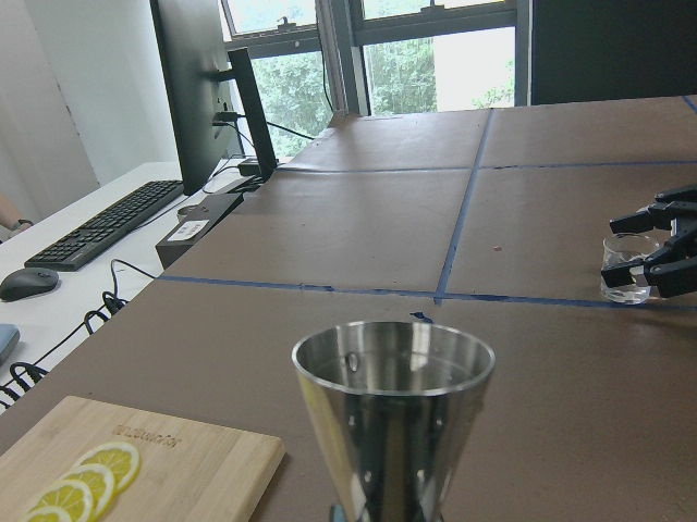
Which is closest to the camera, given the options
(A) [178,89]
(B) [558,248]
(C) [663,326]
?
(C) [663,326]

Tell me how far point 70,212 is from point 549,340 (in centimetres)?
126.2

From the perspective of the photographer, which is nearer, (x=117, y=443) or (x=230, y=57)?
(x=117, y=443)

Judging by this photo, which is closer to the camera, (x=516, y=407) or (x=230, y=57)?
(x=516, y=407)

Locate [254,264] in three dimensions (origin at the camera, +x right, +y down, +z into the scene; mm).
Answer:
(-133, 1, 709)

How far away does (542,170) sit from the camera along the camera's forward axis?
850mm

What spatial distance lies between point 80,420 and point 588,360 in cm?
46.5

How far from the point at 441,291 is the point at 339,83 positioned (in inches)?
33.75

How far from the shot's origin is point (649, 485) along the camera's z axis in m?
0.347

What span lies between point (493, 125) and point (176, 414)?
0.900 metres

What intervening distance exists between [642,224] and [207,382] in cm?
47.5

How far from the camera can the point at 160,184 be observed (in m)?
1.361

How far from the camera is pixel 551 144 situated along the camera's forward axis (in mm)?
952

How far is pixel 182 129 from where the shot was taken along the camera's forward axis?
839 millimetres

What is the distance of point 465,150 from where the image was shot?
0.986 metres

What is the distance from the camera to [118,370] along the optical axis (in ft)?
1.786

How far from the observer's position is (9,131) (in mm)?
2137

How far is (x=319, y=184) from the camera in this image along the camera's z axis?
3.096 ft

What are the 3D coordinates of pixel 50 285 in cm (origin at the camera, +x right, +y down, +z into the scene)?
(-56.1, 4.1, 95.1)

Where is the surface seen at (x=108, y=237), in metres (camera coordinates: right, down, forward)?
(-0.521, -0.057, 1.097)

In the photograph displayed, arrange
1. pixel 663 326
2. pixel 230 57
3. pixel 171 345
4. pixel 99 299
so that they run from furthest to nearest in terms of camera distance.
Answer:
pixel 230 57
pixel 99 299
pixel 171 345
pixel 663 326

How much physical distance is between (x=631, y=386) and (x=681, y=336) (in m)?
0.089

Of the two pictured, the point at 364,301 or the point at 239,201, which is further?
the point at 239,201
